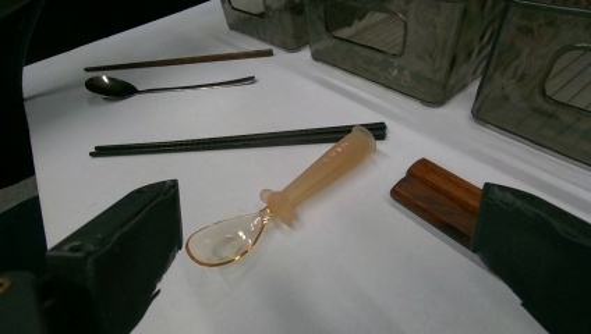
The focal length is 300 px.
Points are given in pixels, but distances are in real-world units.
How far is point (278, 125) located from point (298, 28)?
13.5cm

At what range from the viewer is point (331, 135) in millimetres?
215

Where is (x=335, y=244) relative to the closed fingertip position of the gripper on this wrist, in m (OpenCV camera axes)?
(0.012, 0.034, 0.047)

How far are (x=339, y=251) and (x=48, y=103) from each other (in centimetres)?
37.9

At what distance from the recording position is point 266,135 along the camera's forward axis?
22.8 cm

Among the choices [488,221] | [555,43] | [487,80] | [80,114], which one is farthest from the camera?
[80,114]

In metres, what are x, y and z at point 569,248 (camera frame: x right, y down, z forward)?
(0.055, 0.016, 0.060)

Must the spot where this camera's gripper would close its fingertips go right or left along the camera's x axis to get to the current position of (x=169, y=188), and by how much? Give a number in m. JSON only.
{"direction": "left", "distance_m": 0.043}

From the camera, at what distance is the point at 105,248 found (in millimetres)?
58

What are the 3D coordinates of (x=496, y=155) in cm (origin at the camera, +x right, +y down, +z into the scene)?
(12.2, -0.7, 18.2)

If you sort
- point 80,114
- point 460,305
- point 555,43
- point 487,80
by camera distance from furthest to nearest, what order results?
point 80,114 → point 487,80 → point 555,43 → point 460,305

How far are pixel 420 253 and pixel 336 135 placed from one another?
9.8 cm

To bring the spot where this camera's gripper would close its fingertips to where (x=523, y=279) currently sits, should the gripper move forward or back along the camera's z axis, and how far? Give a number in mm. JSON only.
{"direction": "back", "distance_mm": 42}

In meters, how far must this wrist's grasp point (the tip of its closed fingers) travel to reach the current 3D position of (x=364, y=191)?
0.076

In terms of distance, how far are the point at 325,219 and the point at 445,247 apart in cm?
6.2

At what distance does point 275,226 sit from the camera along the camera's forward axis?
6.87 inches

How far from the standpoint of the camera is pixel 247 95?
0.282 metres

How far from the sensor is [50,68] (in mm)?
427

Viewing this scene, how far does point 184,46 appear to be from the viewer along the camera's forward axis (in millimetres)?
400

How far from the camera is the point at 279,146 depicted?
22.2 cm

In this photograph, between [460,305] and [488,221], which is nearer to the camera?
[488,221]

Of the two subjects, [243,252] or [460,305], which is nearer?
[460,305]

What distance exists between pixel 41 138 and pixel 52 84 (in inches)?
5.41

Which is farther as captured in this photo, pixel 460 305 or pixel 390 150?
pixel 390 150

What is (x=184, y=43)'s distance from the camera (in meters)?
0.406

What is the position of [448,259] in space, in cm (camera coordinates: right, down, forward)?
(7.3, 4.4, 14.3)
